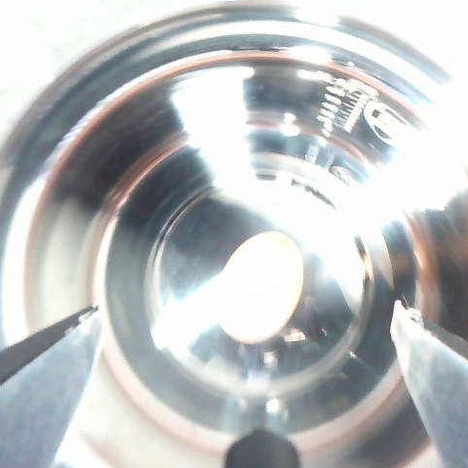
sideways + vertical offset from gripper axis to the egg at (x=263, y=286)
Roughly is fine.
You'd move 0.01m to the right and 0.06m down.
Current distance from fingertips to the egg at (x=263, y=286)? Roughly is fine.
Something like 0.15m.
